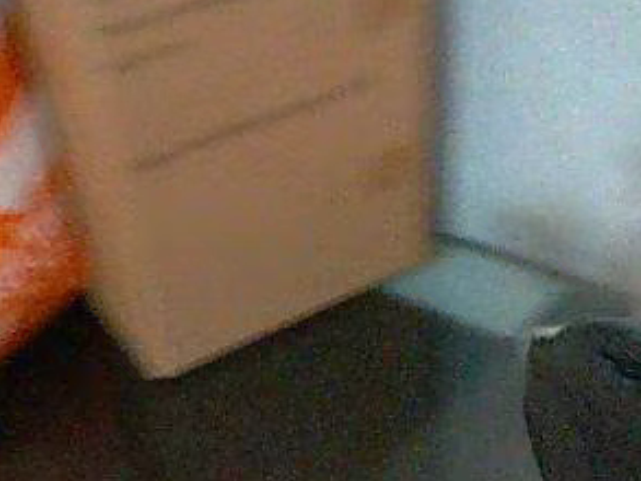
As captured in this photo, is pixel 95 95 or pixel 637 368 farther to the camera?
pixel 95 95

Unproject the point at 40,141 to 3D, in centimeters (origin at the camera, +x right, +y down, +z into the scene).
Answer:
(-13.3, -4.8, 41.2)

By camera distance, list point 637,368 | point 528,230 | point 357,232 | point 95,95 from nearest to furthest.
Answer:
1. point 637,368
2. point 95,95
3. point 357,232
4. point 528,230

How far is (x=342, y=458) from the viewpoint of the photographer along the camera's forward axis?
0.41 meters

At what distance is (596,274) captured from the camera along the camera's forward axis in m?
0.52

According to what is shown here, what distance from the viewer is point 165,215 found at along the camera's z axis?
15.48 inches

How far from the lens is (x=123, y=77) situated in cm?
35.0

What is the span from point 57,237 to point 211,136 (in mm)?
109

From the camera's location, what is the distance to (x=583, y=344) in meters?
0.10

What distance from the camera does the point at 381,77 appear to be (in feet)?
1.39

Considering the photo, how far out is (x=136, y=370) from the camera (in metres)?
0.45

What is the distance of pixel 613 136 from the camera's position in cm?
47.3

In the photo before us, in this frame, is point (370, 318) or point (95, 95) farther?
point (370, 318)

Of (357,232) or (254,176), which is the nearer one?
(254,176)

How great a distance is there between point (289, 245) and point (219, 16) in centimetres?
12.8

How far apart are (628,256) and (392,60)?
17.7 centimetres

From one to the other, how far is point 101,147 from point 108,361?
0.434 ft

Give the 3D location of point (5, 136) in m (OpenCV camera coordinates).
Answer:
(-0.143, -0.048, 0.390)

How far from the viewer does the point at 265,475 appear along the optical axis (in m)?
0.40

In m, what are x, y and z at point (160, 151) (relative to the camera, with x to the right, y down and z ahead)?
(-0.068, -0.038, 0.376)

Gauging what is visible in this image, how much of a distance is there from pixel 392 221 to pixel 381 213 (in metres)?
0.01

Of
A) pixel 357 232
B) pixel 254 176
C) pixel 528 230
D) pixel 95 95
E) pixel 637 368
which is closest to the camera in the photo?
pixel 637 368

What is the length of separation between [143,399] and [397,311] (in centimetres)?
14.5
